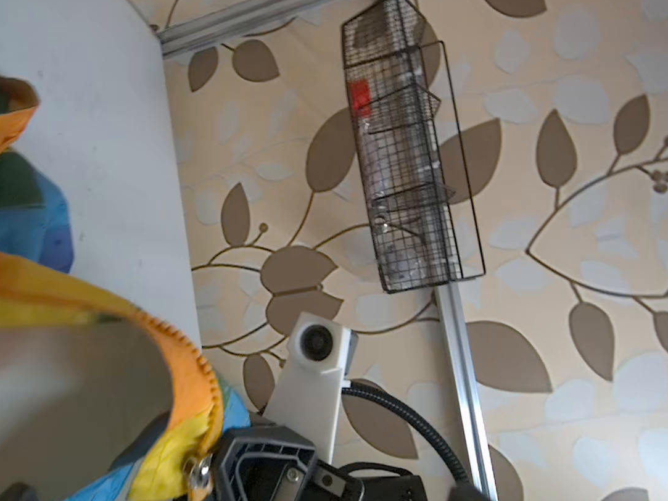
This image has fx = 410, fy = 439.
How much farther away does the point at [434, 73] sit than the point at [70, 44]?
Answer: 31.3 centimetres
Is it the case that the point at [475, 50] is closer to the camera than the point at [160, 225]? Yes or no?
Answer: no
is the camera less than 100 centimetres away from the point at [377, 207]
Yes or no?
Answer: yes
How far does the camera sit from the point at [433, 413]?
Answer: 70.6 centimetres
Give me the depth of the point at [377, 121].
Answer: 65.4 centimetres
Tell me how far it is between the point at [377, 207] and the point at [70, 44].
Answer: 44.1 centimetres
